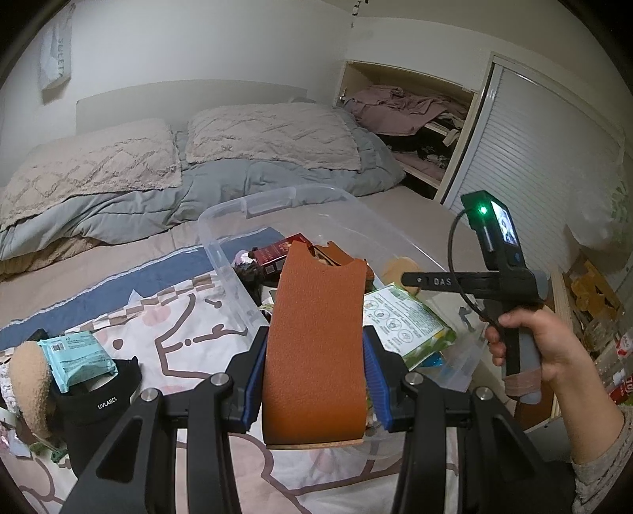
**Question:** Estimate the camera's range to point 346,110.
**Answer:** 1191 mm

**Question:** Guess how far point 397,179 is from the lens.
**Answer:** 1040 mm

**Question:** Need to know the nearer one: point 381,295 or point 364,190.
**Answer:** Point 381,295

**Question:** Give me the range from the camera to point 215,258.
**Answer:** 266 mm

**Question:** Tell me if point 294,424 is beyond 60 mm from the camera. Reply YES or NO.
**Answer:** YES

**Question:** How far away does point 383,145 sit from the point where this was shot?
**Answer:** 1034 mm

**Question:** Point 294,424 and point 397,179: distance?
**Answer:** 1147 mm

